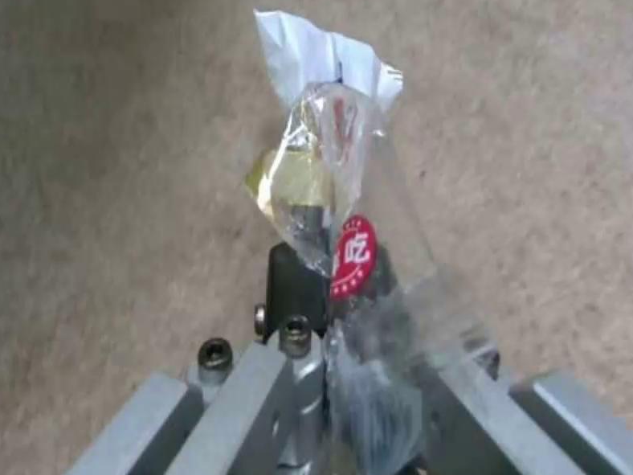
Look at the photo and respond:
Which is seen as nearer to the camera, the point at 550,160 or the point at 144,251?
the point at 144,251

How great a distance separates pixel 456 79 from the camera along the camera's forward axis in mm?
181

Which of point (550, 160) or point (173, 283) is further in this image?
point (550, 160)

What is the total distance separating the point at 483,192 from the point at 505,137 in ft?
0.088

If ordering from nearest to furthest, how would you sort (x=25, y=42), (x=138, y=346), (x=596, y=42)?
(x=138, y=346) < (x=25, y=42) < (x=596, y=42)

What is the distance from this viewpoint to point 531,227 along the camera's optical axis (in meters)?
0.155

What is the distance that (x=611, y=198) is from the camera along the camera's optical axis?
16.5cm

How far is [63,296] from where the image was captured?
117 mm

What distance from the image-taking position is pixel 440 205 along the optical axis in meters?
0.153

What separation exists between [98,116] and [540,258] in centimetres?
17.1

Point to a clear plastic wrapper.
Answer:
[343,219]

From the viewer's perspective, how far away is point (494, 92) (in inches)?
7.13

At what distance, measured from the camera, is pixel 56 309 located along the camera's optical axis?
0.115 metres

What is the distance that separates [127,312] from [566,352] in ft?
0.475

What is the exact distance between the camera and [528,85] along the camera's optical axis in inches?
7.34

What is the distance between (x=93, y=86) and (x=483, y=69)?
0.170 metres

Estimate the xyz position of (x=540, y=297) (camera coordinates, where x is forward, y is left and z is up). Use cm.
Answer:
(14.3, -7.9, -1.6)

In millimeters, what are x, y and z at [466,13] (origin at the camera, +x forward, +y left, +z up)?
(201, -75, 85)
